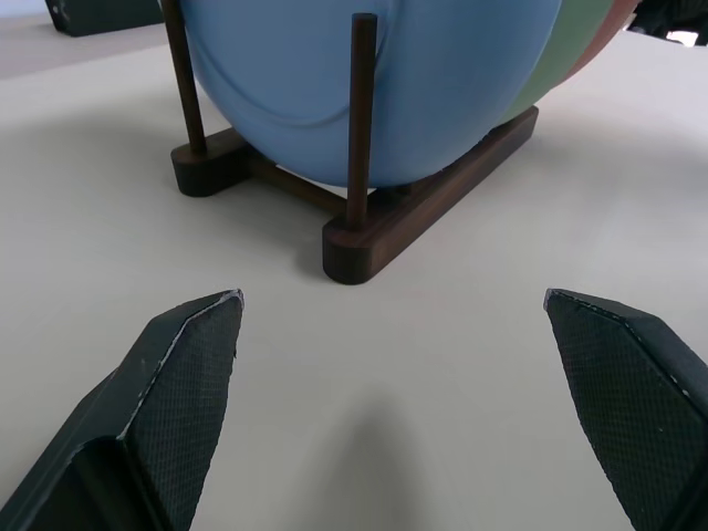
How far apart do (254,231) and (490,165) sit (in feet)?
0.495

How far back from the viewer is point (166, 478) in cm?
6.3

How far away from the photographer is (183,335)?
72 millimetres

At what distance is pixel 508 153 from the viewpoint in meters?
0.288

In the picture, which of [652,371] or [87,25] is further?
[87,25]

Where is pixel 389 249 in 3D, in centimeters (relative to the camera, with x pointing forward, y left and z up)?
(19.6, -1.6, 0.8)

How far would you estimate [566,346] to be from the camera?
0.306ft

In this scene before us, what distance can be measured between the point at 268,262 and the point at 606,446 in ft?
0.488

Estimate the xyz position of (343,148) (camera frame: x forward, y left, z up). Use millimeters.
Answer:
(183, 5, 50)

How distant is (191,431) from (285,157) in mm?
156

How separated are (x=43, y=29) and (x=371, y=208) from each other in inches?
20.14

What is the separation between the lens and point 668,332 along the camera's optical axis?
0.071 metres

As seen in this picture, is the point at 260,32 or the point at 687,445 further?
the point at 260,32

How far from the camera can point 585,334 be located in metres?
0.086

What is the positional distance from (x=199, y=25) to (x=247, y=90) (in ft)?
0.112

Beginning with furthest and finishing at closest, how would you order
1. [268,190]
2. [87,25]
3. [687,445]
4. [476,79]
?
[87,25] → [268,190] → [476,79] → [687,445]

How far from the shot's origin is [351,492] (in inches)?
4.66

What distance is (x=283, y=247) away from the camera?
20.5 cm

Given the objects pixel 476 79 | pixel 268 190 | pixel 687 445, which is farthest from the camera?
pixel 268 190

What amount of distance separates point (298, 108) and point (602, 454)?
160 mm

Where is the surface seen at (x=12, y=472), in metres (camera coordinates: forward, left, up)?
(0.114, 0.091, -0.055)

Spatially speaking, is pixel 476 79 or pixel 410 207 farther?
pixel 410 207

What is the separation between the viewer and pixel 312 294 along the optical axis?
182 mm
